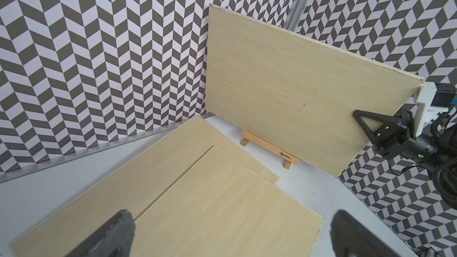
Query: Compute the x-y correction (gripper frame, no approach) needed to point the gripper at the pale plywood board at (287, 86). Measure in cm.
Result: right by 17.3 / down by 5.4
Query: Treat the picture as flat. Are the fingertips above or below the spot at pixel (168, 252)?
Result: above
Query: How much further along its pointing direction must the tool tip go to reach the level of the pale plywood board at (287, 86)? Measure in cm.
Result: 38.4
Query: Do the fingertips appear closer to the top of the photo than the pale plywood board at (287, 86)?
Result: no
